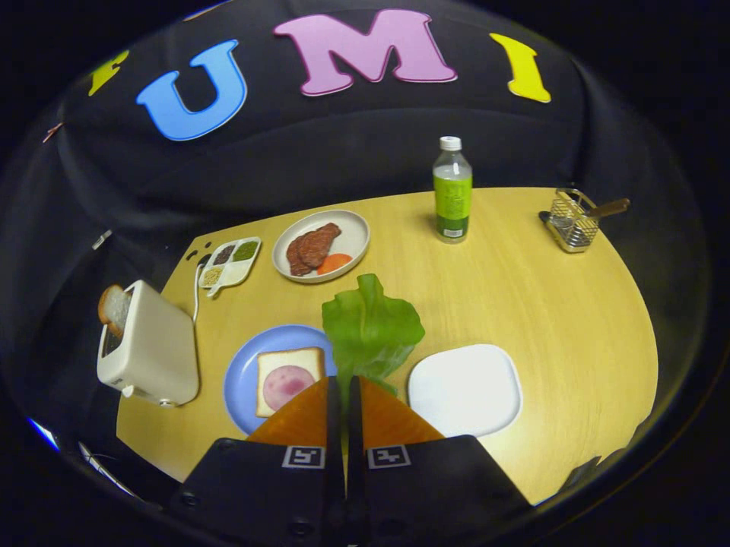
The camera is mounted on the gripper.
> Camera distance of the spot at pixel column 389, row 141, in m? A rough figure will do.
roughly 0.52 m
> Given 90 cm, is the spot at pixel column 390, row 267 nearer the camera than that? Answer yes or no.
yes
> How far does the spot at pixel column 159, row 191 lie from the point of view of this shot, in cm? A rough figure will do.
roughly 57 cm
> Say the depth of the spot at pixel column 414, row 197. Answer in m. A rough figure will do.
roughly 0.60 m
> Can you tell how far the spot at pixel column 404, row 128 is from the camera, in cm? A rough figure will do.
roughly 49 cm
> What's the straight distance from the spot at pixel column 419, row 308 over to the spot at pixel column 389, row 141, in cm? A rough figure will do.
roughly 45 cm
